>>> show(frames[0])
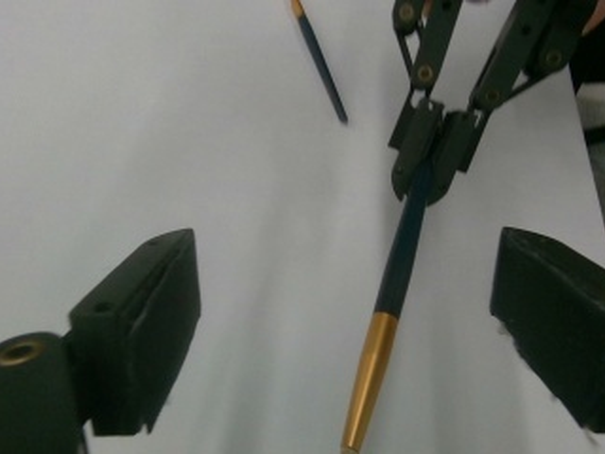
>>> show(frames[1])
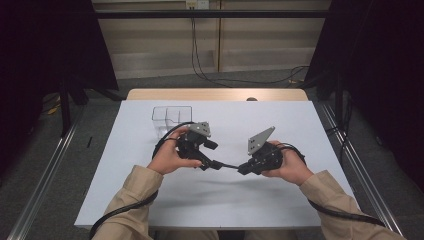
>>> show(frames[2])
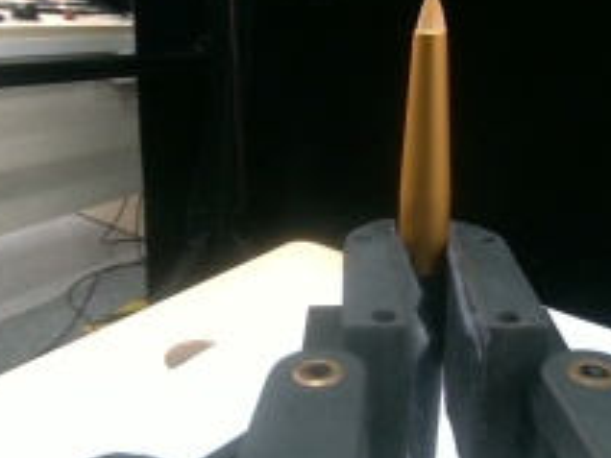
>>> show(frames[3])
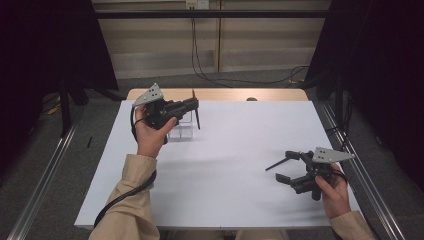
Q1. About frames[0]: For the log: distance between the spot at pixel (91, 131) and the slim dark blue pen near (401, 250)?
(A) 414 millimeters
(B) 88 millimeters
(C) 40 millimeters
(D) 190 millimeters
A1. D

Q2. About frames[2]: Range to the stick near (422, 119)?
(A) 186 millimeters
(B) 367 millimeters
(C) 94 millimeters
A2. C

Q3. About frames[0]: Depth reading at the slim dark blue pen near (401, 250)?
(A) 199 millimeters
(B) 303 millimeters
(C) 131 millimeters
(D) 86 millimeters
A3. C

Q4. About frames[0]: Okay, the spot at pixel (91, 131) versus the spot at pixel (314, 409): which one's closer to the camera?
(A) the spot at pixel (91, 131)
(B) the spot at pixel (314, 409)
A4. B

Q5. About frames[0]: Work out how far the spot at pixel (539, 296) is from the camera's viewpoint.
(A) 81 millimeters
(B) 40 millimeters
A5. A

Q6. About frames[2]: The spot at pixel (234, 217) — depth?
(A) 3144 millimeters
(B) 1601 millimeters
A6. B

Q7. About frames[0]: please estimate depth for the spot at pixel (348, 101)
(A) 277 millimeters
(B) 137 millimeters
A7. A

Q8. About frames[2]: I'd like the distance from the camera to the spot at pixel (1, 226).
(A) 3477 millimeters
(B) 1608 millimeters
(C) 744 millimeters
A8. B

